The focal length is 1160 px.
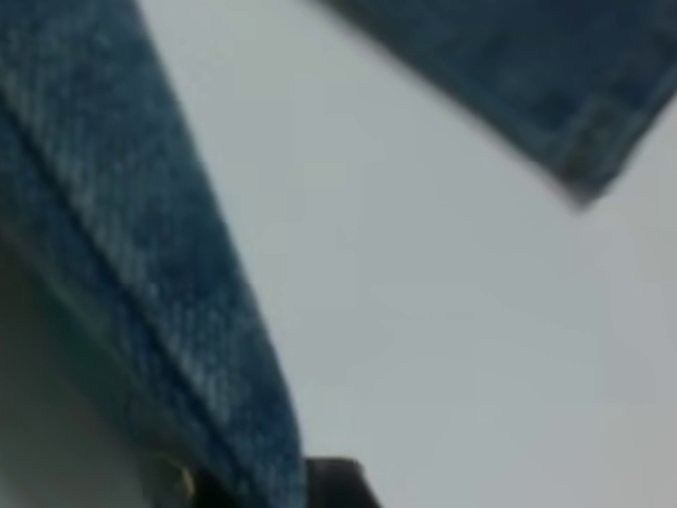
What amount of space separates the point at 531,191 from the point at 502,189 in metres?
0.011

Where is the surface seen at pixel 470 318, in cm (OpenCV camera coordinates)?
(4.0, 2.0, 35.6)

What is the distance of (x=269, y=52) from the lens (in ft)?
1.015

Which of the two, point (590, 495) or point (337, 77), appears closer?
point (337, 77)

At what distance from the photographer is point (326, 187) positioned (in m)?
0.324

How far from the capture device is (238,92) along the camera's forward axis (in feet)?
1.005

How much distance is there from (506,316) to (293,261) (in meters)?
0.077

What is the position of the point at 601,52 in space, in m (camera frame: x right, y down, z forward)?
(0.079, -0.061, 0.362)

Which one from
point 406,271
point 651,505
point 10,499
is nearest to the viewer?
point 10,499

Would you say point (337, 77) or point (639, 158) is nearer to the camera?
point (337, 77)

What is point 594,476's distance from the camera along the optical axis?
0.389 metres

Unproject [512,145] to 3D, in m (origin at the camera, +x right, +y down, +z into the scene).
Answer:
(0.052, -0.032, 0.354)

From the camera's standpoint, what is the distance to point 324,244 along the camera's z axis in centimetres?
32.6

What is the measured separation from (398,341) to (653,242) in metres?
0.100

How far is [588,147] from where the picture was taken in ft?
1.198

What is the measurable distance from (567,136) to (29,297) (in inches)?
6.74

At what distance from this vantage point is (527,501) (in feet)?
1.235

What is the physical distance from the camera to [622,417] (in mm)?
392

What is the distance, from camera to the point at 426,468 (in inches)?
13.95

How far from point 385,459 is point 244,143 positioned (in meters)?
0.105

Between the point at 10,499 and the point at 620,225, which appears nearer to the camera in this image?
the point at 10,499

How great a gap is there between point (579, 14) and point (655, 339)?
0.367 feet

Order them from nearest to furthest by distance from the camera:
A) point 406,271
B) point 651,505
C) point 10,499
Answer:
1. point 10,499
2. point 406,271
3. point 651,505
